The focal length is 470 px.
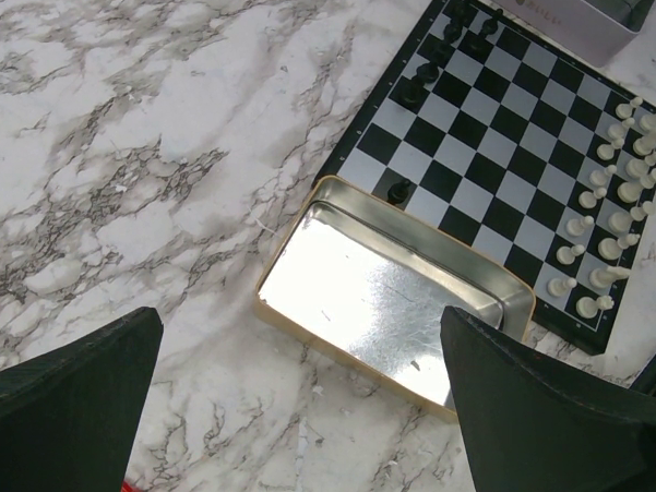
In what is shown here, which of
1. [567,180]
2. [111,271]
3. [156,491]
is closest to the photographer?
[156,491]

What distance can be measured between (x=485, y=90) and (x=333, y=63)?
14.9 cm

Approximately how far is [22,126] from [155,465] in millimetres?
286

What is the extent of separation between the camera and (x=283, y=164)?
412 millimetres

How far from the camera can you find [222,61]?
0.434 m

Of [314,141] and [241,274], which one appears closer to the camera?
[241,274]

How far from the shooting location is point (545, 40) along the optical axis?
0.500m

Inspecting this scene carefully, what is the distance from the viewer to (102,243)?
0.360 m

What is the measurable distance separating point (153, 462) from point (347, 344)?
161 mm

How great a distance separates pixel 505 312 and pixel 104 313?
1.032ft

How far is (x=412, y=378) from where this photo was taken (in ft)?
1.206

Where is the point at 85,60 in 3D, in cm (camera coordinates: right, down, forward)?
(-21.1, -16.1, 40.8)

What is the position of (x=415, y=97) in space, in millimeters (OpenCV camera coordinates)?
(80, -136, 438)

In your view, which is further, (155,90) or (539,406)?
(155,90)

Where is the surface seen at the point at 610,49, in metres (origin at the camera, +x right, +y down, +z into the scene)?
(0.296, -0.206, 0.500)

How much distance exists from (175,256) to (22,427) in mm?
299

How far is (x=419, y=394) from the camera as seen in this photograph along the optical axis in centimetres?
33.3

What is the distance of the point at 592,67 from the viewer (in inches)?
20.65

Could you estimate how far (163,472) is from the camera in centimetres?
31.8

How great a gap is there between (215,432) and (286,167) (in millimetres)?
221

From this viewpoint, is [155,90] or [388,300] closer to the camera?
[388,300]

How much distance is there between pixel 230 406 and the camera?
34.0 centimetres

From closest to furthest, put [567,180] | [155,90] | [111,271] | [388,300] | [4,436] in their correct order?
[4,436] < [111,271] < [388,300] < [155,90] < [567,180]
